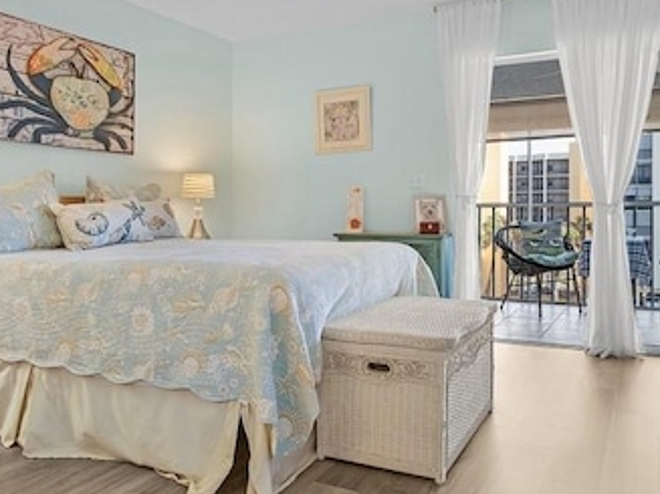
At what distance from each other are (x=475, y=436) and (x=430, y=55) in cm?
306

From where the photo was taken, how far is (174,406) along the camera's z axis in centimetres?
216

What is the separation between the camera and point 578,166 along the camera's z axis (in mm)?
4619

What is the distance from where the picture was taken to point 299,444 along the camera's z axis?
2.05 metres

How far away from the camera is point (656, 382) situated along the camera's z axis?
320cm

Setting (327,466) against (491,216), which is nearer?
(327,466)

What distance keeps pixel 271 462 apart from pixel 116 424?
0.72 metres

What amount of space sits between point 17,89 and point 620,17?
157 inches

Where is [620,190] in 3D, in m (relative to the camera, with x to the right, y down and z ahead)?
(1.99, -0.39, 3.72)

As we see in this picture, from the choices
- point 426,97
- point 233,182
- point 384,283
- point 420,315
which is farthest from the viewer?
point 233,182

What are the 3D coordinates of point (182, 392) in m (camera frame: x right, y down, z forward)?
(-0.54, 0.53, 2.13)

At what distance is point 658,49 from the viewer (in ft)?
11.9

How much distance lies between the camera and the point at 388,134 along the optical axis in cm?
469

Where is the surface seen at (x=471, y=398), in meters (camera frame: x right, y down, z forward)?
(0.62, 0.65, 2.46)

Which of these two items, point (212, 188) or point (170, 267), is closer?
point (170, 267)

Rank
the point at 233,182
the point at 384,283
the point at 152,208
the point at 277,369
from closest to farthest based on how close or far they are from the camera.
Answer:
the point at 277,369 < the point at 384,283 < the point at 152,208 < the point at 233,182

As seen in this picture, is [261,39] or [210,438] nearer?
[210,438]

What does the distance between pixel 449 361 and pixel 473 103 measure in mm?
2685

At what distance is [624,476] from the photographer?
2.11m

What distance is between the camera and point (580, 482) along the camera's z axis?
6.81 ft

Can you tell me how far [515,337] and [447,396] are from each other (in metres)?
2.43

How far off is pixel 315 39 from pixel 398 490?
13.2 feet

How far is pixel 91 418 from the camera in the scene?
2360 mm
